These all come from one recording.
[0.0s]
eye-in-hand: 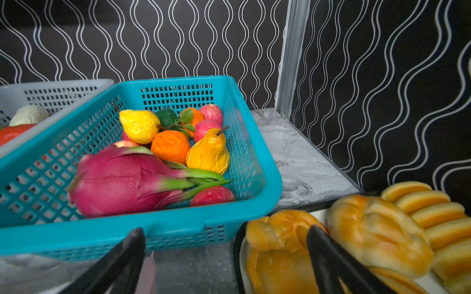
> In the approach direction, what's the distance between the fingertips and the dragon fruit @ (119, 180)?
approximately 3.1 in
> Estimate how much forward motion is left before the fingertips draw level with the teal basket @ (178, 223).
approximately 0.5 in
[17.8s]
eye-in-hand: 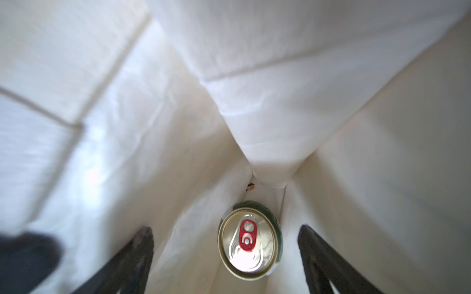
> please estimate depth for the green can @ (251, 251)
approximately 5.8 in
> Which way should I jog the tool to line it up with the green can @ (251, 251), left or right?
right
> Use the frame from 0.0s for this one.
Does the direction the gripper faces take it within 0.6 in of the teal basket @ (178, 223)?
no
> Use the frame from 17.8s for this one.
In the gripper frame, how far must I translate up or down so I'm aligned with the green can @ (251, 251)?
down 2.4 in
